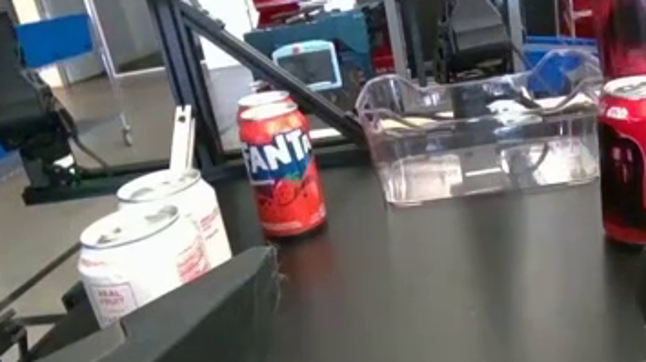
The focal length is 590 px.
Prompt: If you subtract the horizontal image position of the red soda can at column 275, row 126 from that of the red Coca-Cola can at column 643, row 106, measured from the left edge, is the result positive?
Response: yes

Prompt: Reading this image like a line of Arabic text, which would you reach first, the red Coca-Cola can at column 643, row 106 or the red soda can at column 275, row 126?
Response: the red Coca-Cola can

